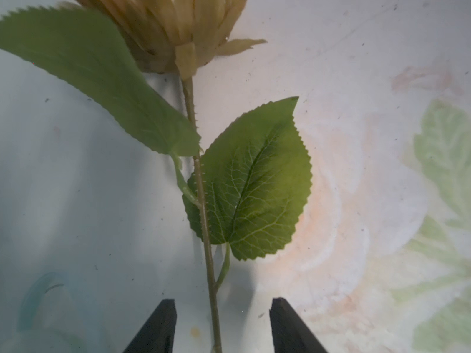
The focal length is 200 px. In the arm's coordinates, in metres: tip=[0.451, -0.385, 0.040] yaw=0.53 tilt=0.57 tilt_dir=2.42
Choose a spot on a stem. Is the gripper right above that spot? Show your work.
Stem: at (227, 251)
Going straight down, the gripper lands at: (230, 282)
Offset right in the picture ~ -0.001 m
Offset up in the picture ~ 0.016 m
Picture right, in the arm's axes = (cos(yaw), sin(yaw)) = (cos(0.53), sin(0.53)) = (0.863, 0.506)
Picture up, in the arm's axes = (-sin(yaw), cos(yaw)) = (-0.506, 0.863)
Move = offset right * picture right + offset up * picture up = -0.001 * (0.863, 0.506) + 0.016 * (-0.506, 0.863) = (-0.009, 0.013) m
Target = tip + move = (0.451, -0.385) + (-0.009, 0.013) = (0.442, -0.372) m
Distance to move = sqrt((-0.009)**2 + 0.013**2) = 0.016 m
Lined up (within 0.02 m)? 0.016 < 0.02, so yes
